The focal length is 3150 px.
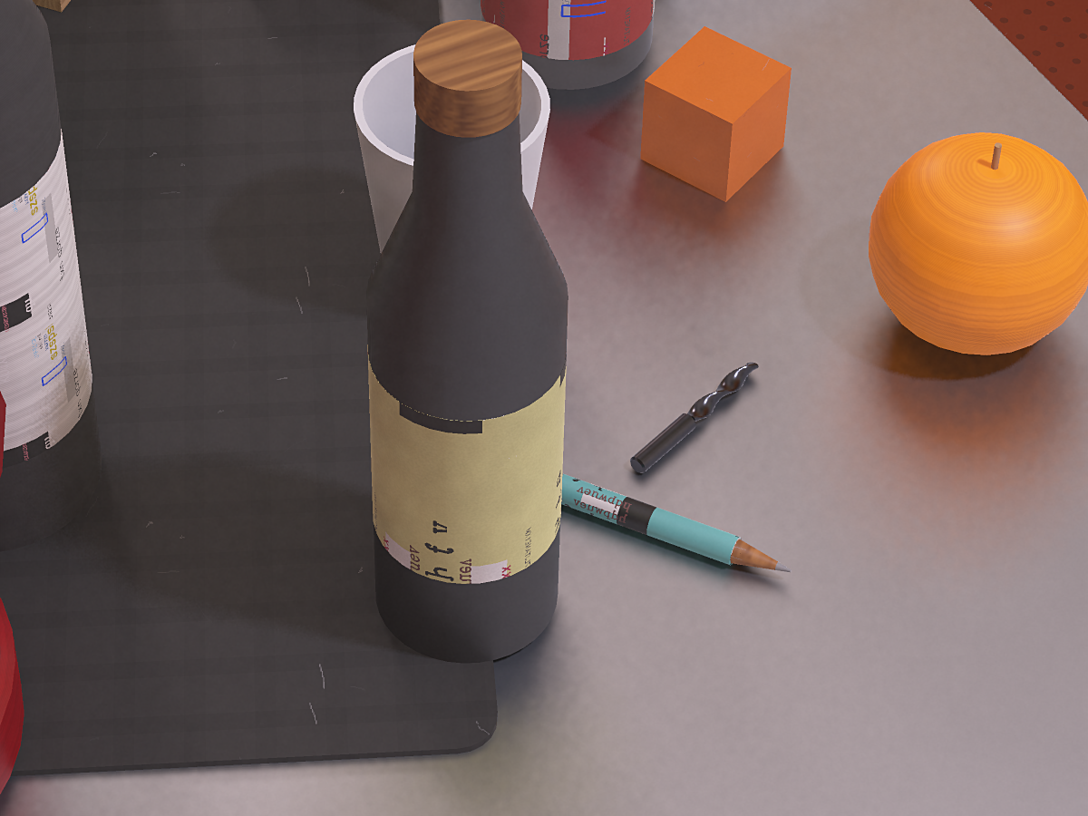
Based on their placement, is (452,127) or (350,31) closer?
(452,127)

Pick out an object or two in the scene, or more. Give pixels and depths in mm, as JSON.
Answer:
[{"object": "pen", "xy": [663, 525], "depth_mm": 1050}, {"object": "bottle", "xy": [467, 370], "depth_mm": 917}]

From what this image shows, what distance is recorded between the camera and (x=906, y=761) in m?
0.997

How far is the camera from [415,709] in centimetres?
100.4

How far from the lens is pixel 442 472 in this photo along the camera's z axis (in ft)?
3.118

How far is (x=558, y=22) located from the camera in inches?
46.75

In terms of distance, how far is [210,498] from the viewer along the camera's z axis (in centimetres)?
106.3

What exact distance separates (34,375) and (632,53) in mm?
318

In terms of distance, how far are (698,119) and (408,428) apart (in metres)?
0.256

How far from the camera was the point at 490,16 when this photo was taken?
1.209 meters

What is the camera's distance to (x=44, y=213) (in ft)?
3.147

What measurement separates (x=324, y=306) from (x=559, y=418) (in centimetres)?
18.8

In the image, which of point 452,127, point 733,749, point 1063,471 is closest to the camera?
point 452,127

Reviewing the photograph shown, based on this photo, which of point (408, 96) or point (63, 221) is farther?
point (408, 96)

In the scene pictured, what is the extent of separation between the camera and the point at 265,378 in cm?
110.1

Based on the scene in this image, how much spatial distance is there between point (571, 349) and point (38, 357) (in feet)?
0.689

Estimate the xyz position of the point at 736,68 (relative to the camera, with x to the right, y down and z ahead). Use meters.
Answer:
(0.071, -0.125, 1.163)

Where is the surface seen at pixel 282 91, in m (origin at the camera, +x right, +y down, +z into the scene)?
(-0.100, -0.121, 1.204)
